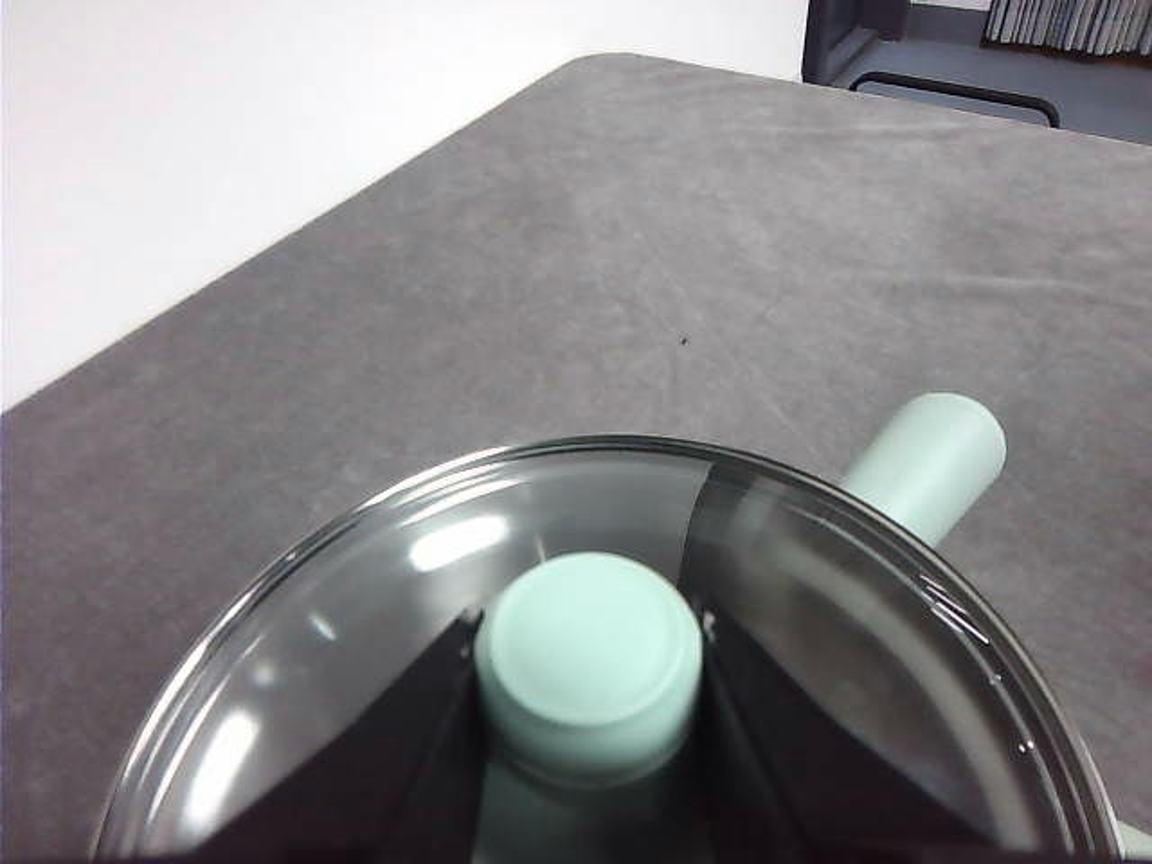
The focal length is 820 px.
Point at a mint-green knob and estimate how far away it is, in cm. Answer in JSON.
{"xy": [589, 639], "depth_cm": 10.8}
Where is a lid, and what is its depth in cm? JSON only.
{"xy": [886, 638], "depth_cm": 17.0}
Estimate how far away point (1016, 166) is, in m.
0.584
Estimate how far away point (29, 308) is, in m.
0.432
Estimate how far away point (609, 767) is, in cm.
10.1
